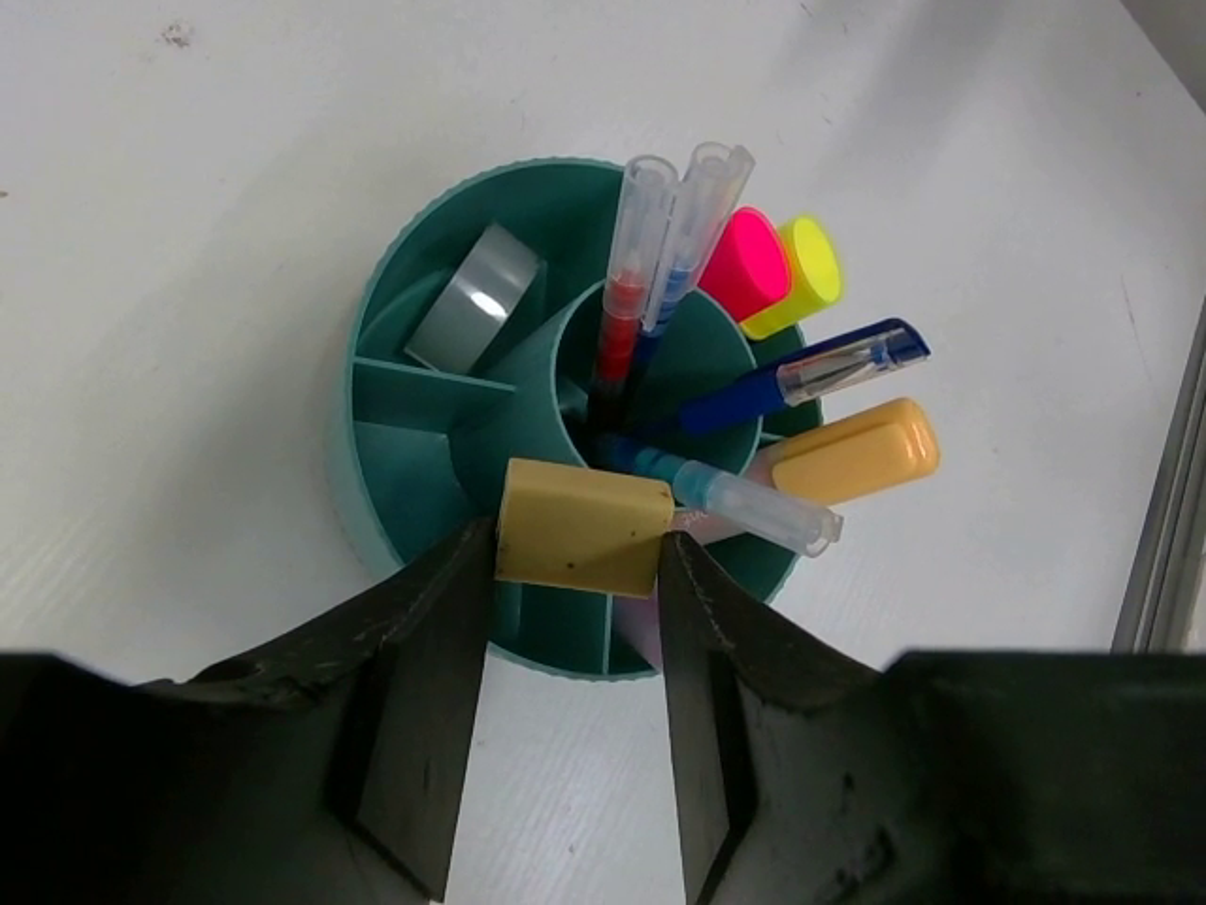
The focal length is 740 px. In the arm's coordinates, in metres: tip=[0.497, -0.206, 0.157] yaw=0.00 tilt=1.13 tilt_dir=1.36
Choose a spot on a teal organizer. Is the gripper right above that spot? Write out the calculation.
Teal organizer: pixel (424, 442)
Going straight down, the gripper lands at: (573, 542)
Error right in the picture ≈ -0.012 m
Error up in the picture ≈ 0.041 m
Picture right, in the arm's axes = (cos(yaw), sin(yaw)) = (cos(0.00), sin(0.00)) = (1.000, 0.000)
Picture up, in the arm's axes = (-sin(yaw), cos(yaw)) = (0.000, 1.000)
Move = error right * picture right + error up * picture up = -0.012 * (1.000, 0.000) + 0.041 * (0.000, 1.000) = (-0.012, 0.041) m
New position = tip + move = (0.497, -0.206) + (-0.012, 0.041) = (0.485, -0.165) m
Length of the move = sqrt((-0.012)^2 + 0.041^2) = 0.043 m
Lined up (within 0.02 m)? 0.043 >= 0.02, so no
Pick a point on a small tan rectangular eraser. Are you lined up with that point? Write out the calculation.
Small tan rectangular eraser: pixel (579, 528)
Going straight down, the gripper lands at: (573, 542)
Error right in the picture ≈ -0.002 m
Error up in the picture ≈ 0.002 m
Picture right, in the arm's axes = (cos(yaw), sin(yaw)) = (cos(0.00), sin(0.00)) = (1.000, 0.000)
Picture up, in the arm's axes = (-sin(yaw), cos(yaw)) = (0.000, 1.000)
Move = error right * picture right + error up * picture up = -0.002 * (1.000, 0.000) + 0.002 * (0.000, 1.000) = (-0.002, 0.002) m
New position = tip + move = (0.497, -0.206) + (-0.002, 0.002) = (0.495, -0.204) m
Length of the move = sqrt((-0.002)^2 + 0.002^2) = 0.003 m
Lined up (within 0.02 m)? 0.003 < 0.02, so yes
